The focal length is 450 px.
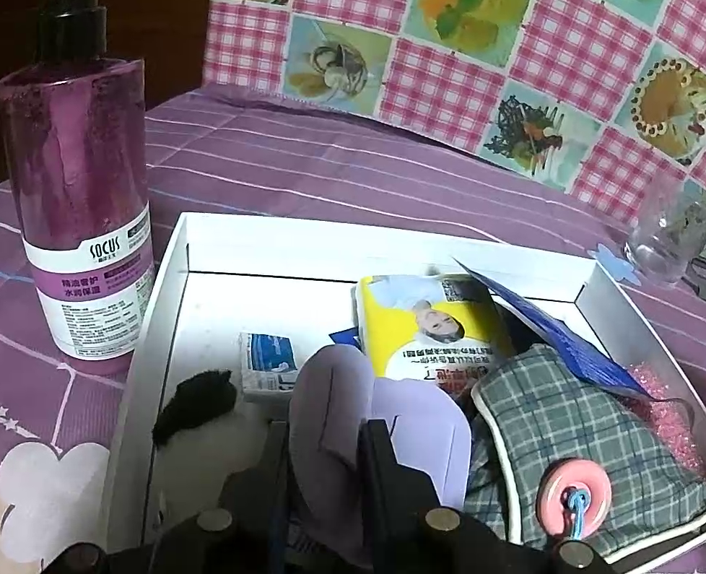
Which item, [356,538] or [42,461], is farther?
[42,461]

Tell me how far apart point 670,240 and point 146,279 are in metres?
0.433

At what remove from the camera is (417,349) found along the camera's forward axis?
198 mm

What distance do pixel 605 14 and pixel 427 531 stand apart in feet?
1.582

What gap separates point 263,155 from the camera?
0.401m

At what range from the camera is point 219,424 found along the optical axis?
0.557 ft

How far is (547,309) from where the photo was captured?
282 millimetres

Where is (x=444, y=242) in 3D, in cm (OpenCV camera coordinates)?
(5.3, -2.6, 25.1)

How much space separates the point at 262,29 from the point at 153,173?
0.253 metres

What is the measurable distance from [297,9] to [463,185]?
0.907ft

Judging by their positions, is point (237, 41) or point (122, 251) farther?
point (237, 41)

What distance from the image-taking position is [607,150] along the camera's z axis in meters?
0.440

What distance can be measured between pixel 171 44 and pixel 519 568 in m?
0.652

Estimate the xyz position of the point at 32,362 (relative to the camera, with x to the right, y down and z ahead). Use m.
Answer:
(-0.153, 0.034, 0.169)

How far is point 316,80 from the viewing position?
492mm

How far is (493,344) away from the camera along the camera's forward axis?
0.678ft

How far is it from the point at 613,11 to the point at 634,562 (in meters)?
0.465

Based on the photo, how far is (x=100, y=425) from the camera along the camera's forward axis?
15.6 cm

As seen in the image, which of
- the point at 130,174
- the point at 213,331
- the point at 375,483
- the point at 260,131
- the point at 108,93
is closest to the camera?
the point at 375,483

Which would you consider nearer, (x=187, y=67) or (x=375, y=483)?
(x=375, y=483)

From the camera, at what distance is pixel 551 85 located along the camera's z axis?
0.412 meters

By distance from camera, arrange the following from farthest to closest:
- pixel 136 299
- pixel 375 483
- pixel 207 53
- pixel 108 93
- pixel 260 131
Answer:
pixel 207 53 → pixel 260 131 → pixel 136 299 → pixel 108 93 → pixel 375 483

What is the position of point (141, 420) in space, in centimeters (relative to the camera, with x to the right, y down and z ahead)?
(-7.4, 4.6, 13.8)
